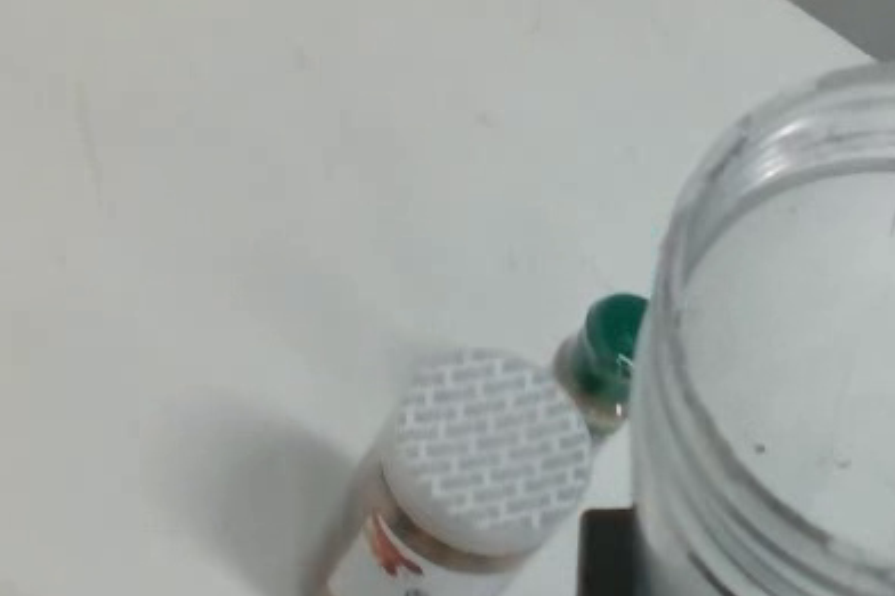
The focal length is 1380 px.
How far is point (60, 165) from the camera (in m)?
0.540
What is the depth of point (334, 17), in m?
0.640
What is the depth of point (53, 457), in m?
0.480
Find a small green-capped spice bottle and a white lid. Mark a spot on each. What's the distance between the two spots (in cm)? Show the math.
Small green-capped spice bottle: pixel (597, 357), depth ≈ 47.7 cm
White lid: pixel (489, 448), depth ≈ 41.6 cm
Offset across the image ≈ 4.4 cm
Depth offset = 47.7 - 41.6 = 6.1 cm
Total distance = sqrt(offset across the image^2 + depth offset^2) = sqrt(4.4^2 + 6.1^2) = 7.5 cm
